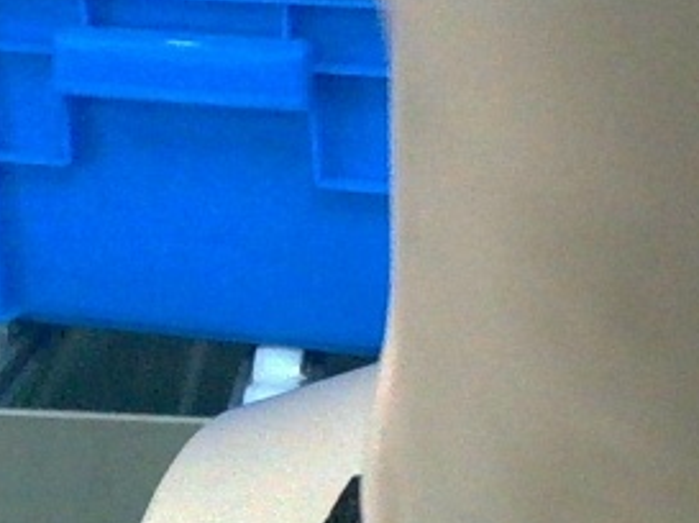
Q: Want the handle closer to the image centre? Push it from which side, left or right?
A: left
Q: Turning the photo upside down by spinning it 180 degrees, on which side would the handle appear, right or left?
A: right
